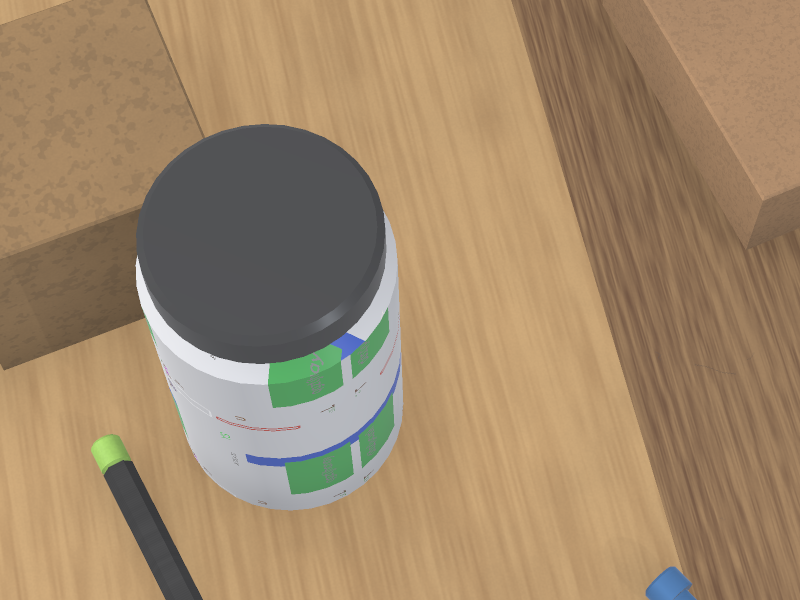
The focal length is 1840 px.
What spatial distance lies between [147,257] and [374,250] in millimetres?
57

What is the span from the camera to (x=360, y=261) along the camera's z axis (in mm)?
458

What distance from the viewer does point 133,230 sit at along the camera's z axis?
1.769ft

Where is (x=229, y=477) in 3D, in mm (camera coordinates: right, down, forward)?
(-50, 52, 543)

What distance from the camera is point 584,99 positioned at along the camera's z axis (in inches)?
24.61

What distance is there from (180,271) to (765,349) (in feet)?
0.703

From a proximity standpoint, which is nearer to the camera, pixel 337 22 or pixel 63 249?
pixel 63 249

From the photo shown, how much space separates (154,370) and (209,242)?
131 mm

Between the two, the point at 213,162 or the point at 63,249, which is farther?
the point at 63,249

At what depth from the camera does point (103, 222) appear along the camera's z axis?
528 millimetres

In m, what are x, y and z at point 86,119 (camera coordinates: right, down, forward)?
(-0.092, -0.053, 0.542)

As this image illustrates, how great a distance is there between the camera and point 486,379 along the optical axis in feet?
1.905

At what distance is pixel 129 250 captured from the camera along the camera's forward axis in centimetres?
54.9

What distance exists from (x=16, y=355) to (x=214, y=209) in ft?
0.462

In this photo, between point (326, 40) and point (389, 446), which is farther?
point (326, 40)

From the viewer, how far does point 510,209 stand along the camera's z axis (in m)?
0.606

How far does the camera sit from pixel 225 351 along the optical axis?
0.457 meters

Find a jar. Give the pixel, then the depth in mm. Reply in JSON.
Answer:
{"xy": [275, 313], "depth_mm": 453}
